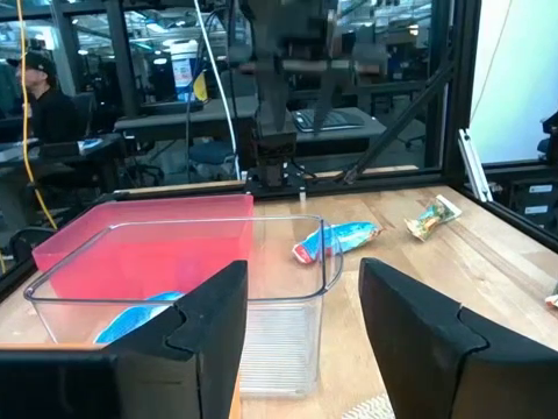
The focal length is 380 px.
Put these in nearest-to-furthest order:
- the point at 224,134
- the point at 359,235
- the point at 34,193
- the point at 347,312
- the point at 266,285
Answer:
1. the point at 347,312
2. the point at 266,285
3. the point at 359,235
4. the point at 224,134
5. the point at 34,193

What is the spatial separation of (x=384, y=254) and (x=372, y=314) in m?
0.45

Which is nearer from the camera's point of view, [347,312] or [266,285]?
[347,312]

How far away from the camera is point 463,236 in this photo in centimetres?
56.0

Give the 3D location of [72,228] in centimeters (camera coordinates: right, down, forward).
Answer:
(-29.3, 2.7, 52.5)

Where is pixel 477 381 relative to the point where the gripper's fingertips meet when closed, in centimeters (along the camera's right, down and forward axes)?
(2.2, 0.5, -5.4)

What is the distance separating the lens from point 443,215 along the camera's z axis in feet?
1.99

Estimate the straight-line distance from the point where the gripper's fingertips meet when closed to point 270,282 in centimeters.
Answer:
37.3

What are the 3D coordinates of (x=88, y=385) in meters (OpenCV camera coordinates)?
(-0.018, 0.017, 0.035)

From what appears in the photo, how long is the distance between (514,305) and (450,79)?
470mm

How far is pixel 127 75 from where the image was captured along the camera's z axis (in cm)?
105.9

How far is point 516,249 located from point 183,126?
0.85 metres

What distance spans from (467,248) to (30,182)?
1.98m

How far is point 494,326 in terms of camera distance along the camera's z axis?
0.221 feet

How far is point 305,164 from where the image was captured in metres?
1.05

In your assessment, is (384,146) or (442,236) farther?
(384,146)

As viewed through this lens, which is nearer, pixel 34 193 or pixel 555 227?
pixel 555 227

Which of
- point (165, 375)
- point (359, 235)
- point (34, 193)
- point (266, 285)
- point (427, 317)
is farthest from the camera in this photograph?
point (34, 193)

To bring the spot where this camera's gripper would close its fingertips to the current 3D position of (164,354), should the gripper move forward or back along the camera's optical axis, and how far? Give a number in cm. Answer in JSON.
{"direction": "back", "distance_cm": 5.3}

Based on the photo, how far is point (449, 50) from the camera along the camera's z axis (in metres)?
0.69

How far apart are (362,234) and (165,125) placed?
2.386 ft

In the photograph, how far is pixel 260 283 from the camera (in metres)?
0.47

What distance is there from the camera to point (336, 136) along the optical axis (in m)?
1.04

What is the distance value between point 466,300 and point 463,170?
42.1 centimetres

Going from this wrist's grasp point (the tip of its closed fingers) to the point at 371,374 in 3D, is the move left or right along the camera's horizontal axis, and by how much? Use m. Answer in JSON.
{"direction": "right", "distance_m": 0.072}

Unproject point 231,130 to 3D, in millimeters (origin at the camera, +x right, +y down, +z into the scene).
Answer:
(-121, -201, 965)

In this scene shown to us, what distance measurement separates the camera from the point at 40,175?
186.5cm
